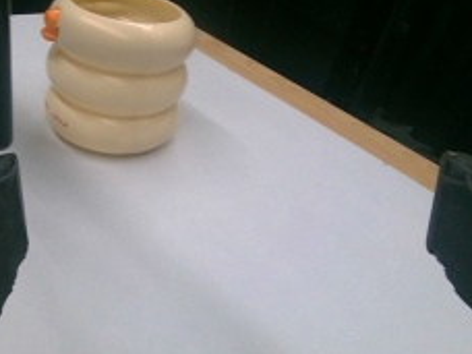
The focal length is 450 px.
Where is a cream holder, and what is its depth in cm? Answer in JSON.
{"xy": [121, 32], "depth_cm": 27.6}
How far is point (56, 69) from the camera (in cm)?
30.4
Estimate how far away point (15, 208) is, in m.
0.084
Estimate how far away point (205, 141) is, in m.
0.372
